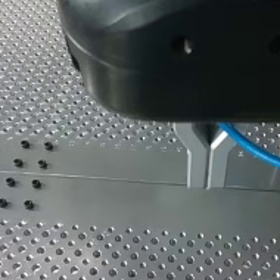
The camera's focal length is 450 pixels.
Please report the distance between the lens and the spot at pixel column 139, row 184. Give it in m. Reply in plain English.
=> Looking through the camera, the spot at pixel column 139, row 184 is about 0.539 metres away.
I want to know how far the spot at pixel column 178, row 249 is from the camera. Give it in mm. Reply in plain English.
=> From the lens, the spot at pixel column 178, row 249 is about 479 millimetres away.
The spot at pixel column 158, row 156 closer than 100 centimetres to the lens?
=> yes
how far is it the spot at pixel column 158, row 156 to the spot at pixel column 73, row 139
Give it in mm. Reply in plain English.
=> Between the spot at pixel column 158, row 156 and the spot at pixel column 73, row 139, the distance is 115 millimetres.
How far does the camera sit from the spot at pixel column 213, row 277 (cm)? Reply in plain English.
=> In camera coordinates, the spot at pixel column 213, row 277 has a depth of 45.7 centimetres.
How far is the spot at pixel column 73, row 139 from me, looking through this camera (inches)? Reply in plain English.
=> Relative to the camera, the spot at pixel column 73, row 139 sits at a depth of 23.3 inches.
